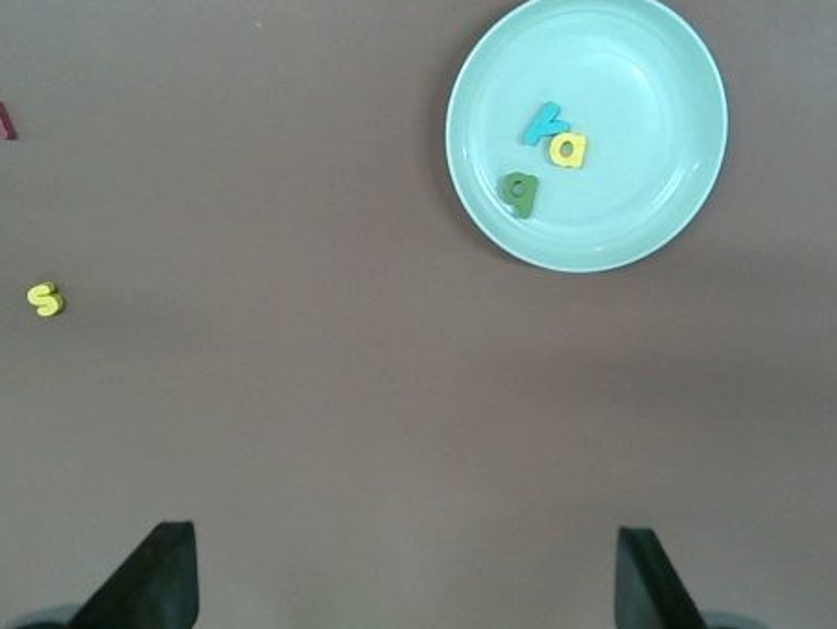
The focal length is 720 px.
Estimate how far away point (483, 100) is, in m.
0.51
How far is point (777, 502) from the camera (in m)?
0.62
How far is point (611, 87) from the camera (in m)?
0.51
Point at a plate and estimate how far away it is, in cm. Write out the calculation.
Position in the image: (605, 54)
Edge pixels: (447, 129), (727, 129)
Size in the image = 727 - 447 = 280 px
Real size ≈ 19.7 cm
Distance from the camera = focal length · real size / size in the image = 720 · 19.7 / 280 = 50.7 cm
